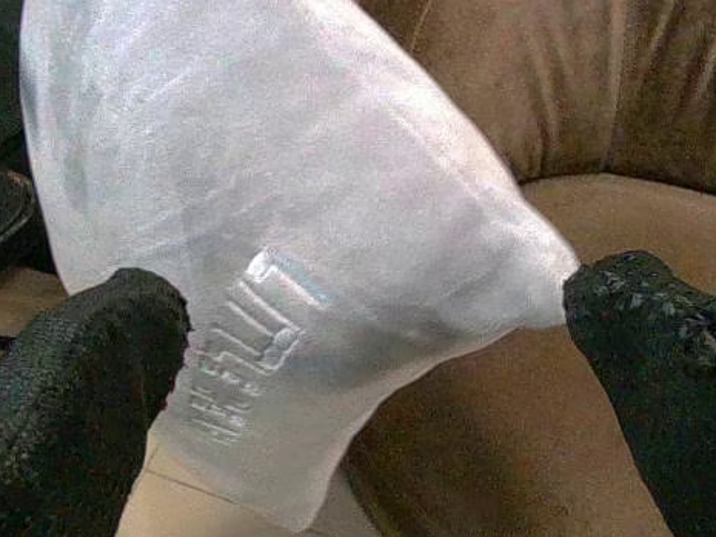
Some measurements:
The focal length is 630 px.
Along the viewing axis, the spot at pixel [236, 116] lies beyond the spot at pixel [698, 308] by 8.5 centimeters.
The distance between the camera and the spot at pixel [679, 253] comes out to 65.8 centimeters.
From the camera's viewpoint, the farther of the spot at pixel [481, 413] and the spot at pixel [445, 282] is the spot at pixel [481, 413].
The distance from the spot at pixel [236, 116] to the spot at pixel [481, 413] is 44.1 centimeters.
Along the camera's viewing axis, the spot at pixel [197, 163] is 17.5 centimeters out.
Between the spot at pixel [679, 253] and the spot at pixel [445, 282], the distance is 59.1 centimeters.
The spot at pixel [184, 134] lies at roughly 17.2 centimeters from the camera.
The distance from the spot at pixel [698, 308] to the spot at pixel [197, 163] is 13.4 centimeters.
